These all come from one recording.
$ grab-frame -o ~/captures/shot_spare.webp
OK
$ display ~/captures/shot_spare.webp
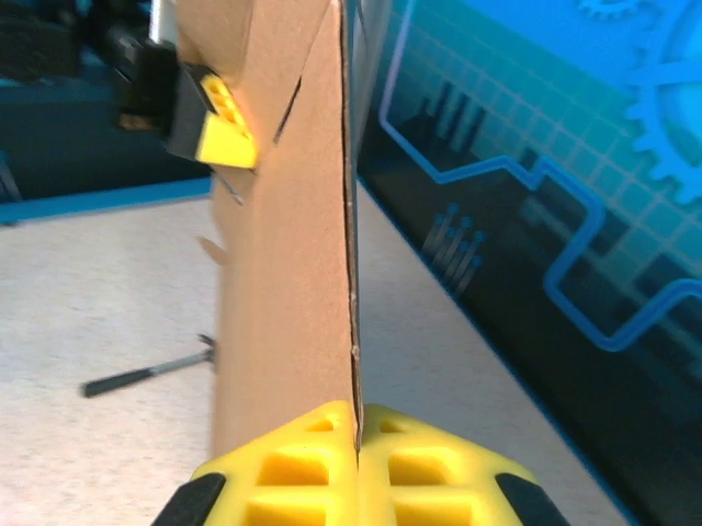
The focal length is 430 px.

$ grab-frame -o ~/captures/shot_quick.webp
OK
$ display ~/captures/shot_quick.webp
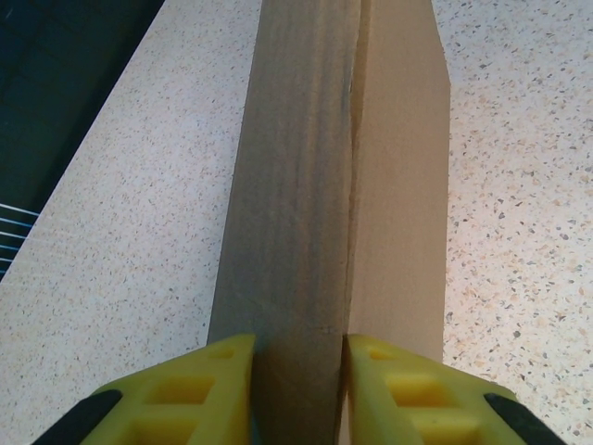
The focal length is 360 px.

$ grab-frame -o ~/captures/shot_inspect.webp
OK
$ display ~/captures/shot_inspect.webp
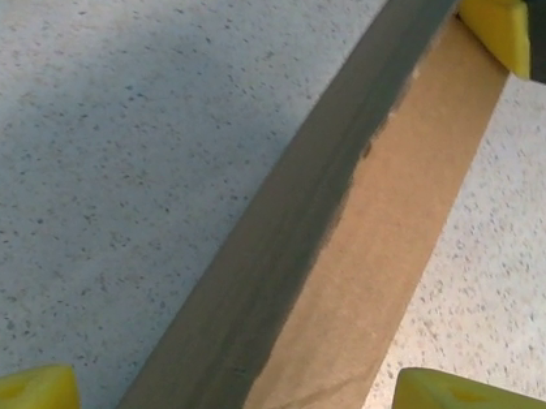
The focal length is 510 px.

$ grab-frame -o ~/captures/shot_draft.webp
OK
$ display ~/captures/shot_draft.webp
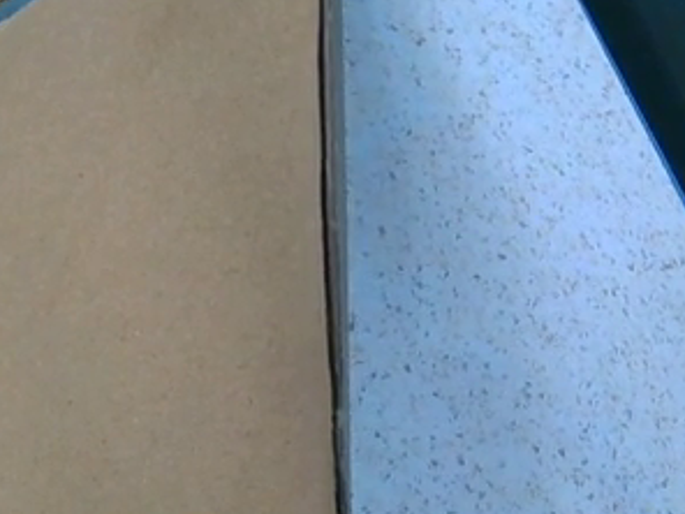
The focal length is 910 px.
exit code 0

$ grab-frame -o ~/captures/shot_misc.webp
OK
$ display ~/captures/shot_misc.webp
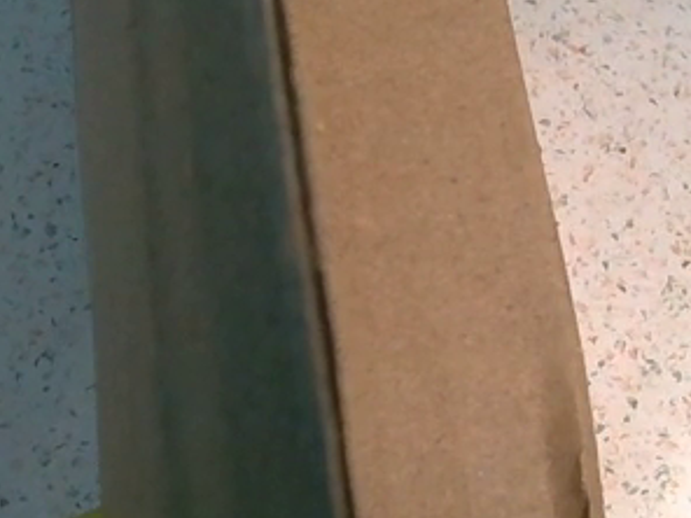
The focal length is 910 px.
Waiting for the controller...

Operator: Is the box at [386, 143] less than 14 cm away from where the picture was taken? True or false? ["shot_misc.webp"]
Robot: true
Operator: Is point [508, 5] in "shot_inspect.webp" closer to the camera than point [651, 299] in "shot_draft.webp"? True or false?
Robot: true
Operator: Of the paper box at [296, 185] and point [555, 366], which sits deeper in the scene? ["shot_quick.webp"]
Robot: point [555, 366]
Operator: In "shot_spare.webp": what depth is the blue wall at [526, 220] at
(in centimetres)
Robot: ~61.4 cm
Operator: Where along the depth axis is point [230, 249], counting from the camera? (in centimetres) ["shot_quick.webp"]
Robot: ~10.9 cm
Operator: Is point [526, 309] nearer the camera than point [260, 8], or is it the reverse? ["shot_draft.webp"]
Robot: point [260, 8]
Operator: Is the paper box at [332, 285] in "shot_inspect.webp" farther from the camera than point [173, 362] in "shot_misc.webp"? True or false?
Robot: true
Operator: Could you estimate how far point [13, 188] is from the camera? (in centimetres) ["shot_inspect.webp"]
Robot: ~29.7 cm
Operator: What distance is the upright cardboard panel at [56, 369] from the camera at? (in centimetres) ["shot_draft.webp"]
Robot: ~16.7 cm
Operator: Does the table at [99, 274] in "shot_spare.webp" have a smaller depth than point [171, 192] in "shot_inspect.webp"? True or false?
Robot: false
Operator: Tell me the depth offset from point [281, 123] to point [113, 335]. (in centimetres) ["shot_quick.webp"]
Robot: ~24.3 cm
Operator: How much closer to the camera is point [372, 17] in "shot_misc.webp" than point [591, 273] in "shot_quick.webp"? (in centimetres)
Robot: 12.1 cm
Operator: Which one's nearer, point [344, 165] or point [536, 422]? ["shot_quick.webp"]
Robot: point [536, 422]
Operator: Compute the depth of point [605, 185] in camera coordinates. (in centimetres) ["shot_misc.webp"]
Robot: ~27.7 cm
